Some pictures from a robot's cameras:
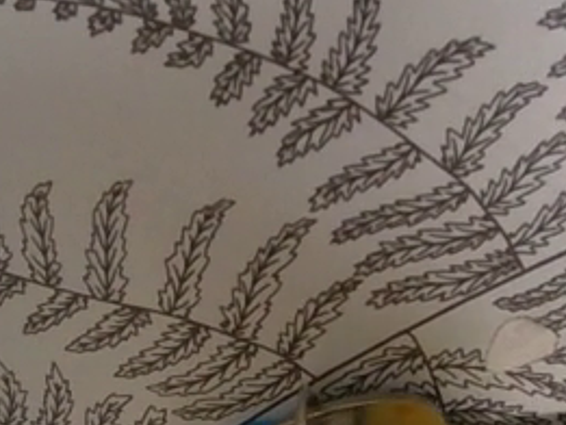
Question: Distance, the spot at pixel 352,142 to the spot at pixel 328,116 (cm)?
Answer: 0.3 cm

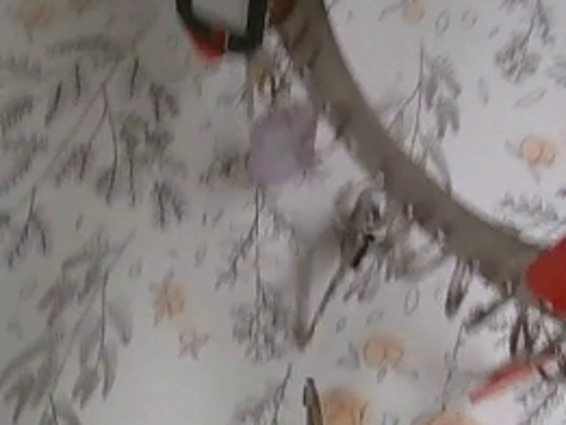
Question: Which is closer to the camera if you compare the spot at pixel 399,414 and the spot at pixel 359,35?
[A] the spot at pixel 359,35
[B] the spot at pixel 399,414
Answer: B

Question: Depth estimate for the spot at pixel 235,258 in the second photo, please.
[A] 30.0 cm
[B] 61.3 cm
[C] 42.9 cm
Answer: A

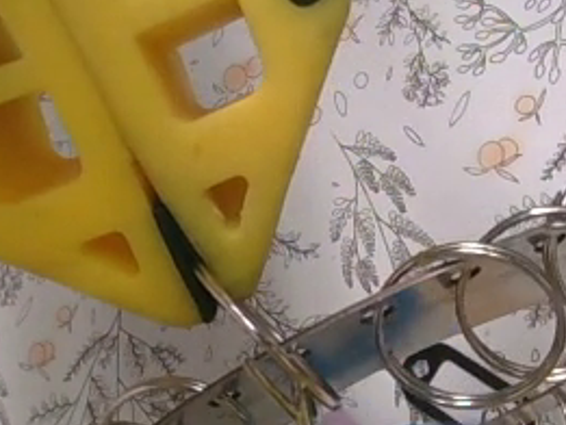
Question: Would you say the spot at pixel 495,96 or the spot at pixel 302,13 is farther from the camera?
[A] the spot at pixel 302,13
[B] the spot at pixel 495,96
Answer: B

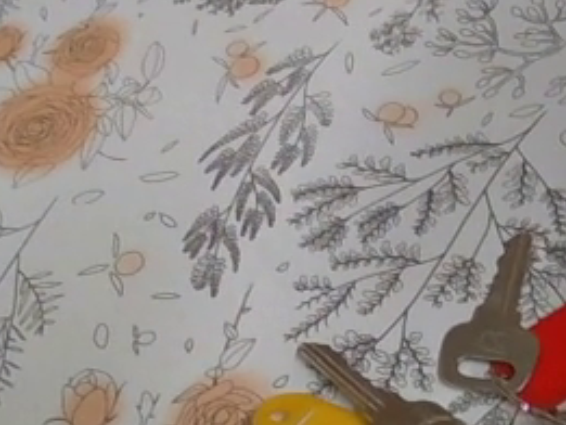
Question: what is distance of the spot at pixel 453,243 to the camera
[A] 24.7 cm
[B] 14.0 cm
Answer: A

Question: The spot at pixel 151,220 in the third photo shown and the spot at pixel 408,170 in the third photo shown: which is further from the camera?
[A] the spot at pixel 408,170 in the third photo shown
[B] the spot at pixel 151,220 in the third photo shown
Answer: A

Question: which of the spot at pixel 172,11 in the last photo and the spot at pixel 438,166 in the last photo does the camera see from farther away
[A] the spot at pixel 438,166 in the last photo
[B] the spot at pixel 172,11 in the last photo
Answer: B

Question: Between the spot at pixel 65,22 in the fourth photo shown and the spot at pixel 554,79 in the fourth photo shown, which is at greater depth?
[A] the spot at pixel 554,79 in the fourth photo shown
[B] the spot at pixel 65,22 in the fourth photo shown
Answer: B

